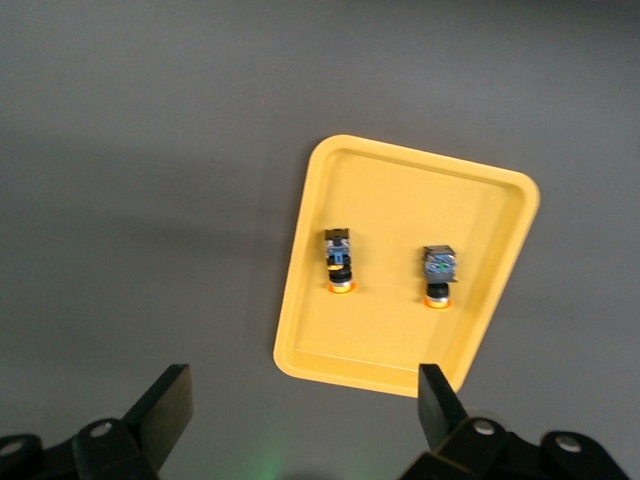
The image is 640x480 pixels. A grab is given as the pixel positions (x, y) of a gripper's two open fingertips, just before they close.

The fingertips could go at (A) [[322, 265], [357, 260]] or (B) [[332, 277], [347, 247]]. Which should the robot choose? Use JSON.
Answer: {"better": "A", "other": "too_narrow"}

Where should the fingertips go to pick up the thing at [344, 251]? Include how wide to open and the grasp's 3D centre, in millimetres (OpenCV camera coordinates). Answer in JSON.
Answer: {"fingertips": [[320, 260], [358, 257]], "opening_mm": 48, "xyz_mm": [21, 22, 485]}

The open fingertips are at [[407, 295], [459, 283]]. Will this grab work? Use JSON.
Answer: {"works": true}

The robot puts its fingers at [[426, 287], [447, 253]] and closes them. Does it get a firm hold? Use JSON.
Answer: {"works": false, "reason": "too_narrow"}

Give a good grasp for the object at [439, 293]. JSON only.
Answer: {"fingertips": [[414, 275], [460, 271]]}

